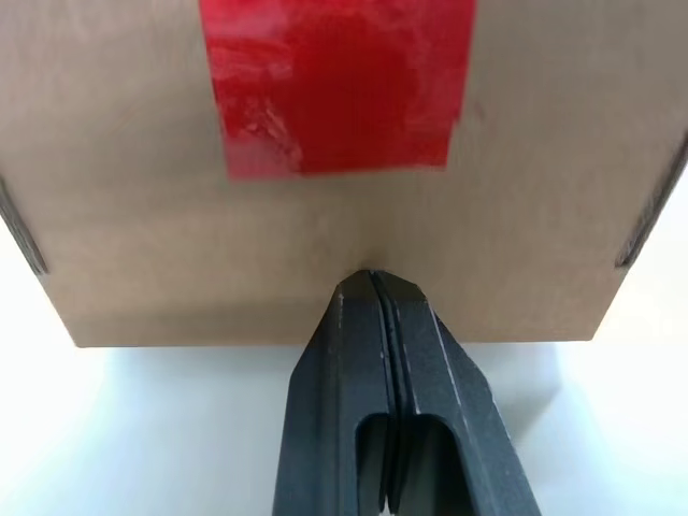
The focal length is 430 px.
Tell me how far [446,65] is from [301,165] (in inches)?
1.14

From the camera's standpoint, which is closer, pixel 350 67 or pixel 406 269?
pixel 350 67

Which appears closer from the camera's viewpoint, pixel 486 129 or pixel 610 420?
pixel 486 129

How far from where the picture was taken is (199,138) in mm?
73

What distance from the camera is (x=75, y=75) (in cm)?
6.8

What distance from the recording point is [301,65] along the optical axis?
0.215 feet

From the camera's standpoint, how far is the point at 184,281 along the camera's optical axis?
0.299 ft

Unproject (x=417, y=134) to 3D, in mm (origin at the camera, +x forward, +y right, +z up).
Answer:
(74, 13, 22)

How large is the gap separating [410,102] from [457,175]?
1.7cm

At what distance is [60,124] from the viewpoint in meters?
0.07

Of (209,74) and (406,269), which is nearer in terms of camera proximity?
(209,74)

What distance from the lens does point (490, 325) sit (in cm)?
10.8

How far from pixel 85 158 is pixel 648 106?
0.329 feet

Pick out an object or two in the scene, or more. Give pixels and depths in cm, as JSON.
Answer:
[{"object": "red tape", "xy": [339, 90], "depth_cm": 6.8}]

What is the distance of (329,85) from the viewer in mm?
67

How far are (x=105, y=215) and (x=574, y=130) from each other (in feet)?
0.29

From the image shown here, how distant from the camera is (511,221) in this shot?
0.285 ft

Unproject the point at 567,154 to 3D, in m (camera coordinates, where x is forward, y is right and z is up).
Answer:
(0.078, 0.042, 0.020)
